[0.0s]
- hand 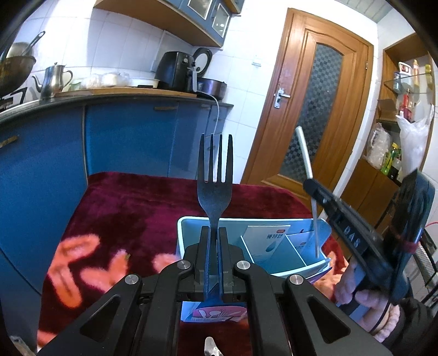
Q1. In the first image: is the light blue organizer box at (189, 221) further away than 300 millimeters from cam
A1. no

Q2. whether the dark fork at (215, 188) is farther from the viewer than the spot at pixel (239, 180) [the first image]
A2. no

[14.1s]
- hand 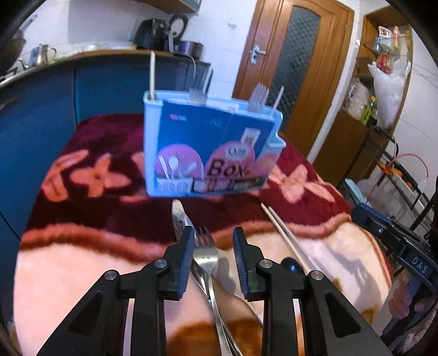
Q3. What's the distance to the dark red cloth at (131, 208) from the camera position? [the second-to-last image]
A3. ~289 millimeters

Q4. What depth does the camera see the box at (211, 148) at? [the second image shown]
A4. ~173 millimeters

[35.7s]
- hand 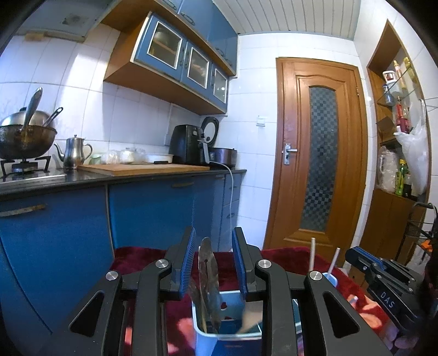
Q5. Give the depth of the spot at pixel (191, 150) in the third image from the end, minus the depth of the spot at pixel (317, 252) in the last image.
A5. -203 millimeters

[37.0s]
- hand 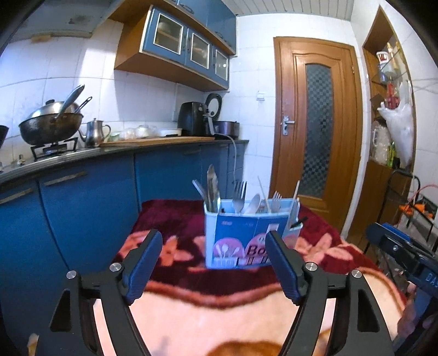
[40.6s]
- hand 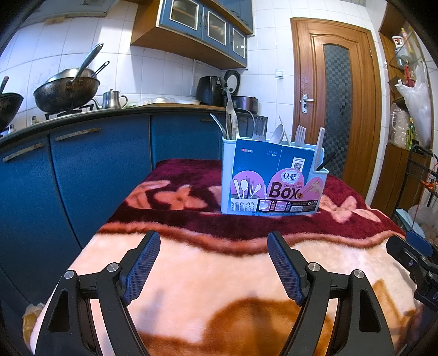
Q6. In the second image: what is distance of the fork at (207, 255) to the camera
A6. ~144 millimeters

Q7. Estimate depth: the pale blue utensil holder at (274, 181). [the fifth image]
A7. ~239 millimeters

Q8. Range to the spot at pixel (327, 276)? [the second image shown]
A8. ~155 millimeters

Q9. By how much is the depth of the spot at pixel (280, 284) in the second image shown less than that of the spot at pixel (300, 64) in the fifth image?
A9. 1018 millimeters

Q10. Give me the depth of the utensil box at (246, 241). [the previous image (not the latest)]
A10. ~271 millimeters

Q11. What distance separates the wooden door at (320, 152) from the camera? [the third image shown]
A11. ~1196 millimeters

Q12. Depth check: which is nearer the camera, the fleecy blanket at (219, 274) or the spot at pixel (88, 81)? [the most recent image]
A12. the fleecy blanket at (219, 274)

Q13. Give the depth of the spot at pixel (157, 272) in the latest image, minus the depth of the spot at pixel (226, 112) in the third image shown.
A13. -1379 millimeters

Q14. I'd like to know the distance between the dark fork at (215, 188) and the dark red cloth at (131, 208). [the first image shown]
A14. ~235 millimeters

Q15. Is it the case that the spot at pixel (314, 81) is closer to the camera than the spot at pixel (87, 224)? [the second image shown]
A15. no

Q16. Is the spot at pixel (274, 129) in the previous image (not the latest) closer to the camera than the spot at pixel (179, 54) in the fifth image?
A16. no

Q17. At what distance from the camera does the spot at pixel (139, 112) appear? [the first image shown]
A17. ~505 millimeters

